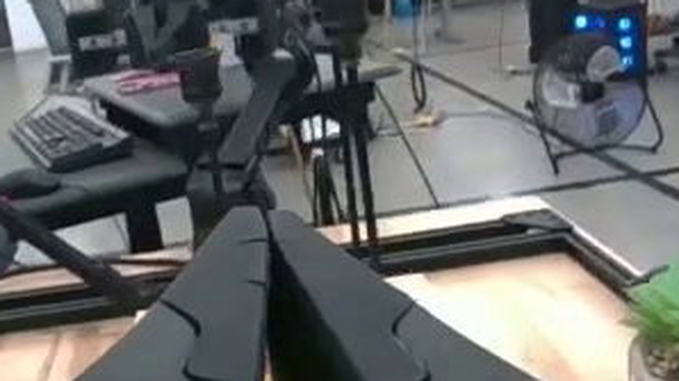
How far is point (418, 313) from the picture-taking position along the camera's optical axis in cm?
7.6

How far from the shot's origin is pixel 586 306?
817 millimetres

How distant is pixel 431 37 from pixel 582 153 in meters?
1.947

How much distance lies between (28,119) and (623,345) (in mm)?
1278

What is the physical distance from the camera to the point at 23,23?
15.599 ft

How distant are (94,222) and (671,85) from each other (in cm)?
464.9

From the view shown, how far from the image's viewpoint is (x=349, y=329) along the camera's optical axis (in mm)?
71

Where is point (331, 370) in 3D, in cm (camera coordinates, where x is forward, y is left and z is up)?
(7.1, 0.1, -1.6)

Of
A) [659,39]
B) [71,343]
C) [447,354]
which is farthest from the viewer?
[659,39]

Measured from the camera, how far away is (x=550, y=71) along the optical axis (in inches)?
168.52

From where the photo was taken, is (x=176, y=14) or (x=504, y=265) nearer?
(x=176, y=14)

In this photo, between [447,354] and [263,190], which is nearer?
[447,354]

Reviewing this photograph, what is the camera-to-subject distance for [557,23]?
16.042ft

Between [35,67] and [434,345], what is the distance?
5096mm

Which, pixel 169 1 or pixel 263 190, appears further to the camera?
pixel 263 190

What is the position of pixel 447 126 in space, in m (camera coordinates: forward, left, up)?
(4.732, -0.637, 0.400)

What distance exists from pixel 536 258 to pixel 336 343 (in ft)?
2.907

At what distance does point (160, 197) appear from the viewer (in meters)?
1.193

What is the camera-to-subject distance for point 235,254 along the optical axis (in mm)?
89

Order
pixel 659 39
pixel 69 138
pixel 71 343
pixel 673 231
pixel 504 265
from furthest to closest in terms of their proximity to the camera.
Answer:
pixel 659 39 → pixel 673 231 → pixel 69 138 → pixel 504 265 → pixel 71 343

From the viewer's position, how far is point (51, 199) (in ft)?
3.621

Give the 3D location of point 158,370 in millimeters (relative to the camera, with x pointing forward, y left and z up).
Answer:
(61, 15, -15)
